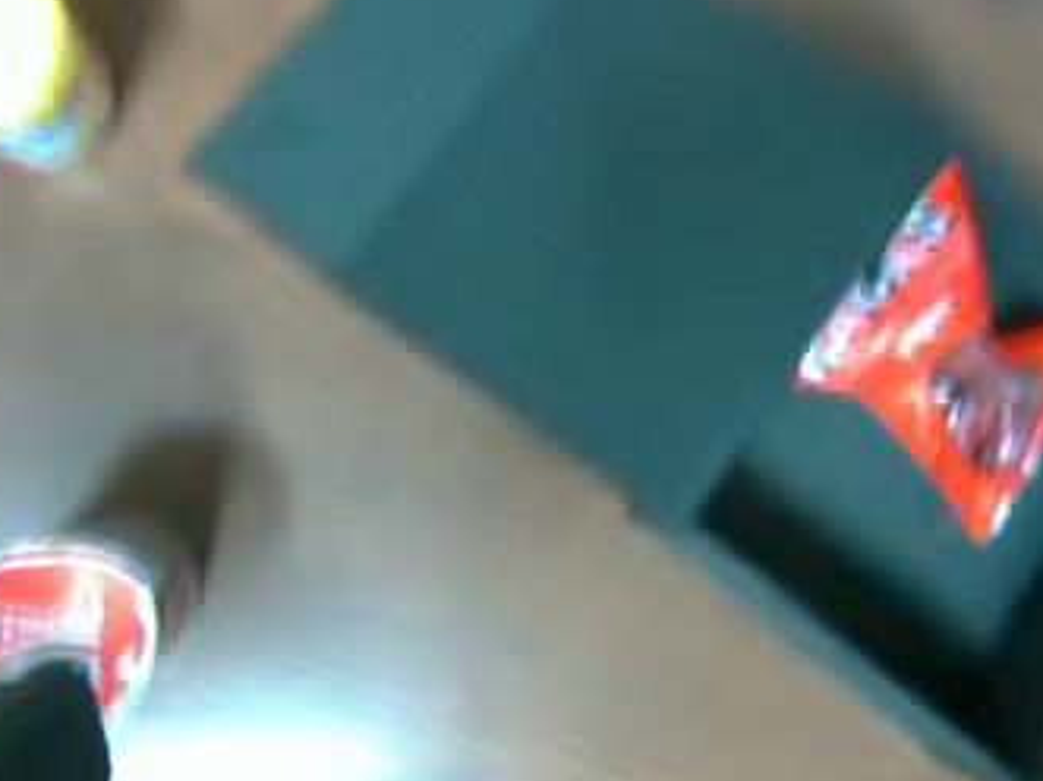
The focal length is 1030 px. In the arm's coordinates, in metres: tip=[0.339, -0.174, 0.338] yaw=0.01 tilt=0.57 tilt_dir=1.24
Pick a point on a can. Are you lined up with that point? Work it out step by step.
Can: pixel (70, 599)
Spot straight below the gripper: (387, 504)
Gap right in the image ≈ -0.104 m
Gap up in the image ≈ -0.026 m
Image right, in the arm's axes = (cos(yaw), sin(yaw)) = (cos(0.01), sin(0.01)) = (1.000, 0.010)
Image up, in the arm's axes = (-sin(yaw), cos(yaw)) = (-0.010, 1.000)
Move = gap right * image right + gap up * image up = -0.104 * (1.000, 0.010) + (-0.026) * (-0.010, 1.000) = (-0.104, -0.027) m
Target = tip + move = (0.339, -0.174) + (-0.104, -0.027) = (0.235, -0.201) m
Distance to move = sqrt((-0.104)^2 + (-0.027)^2) = 0.107 m
Lined up (within 0.02 m)? 0.107 >= 0.02, so no
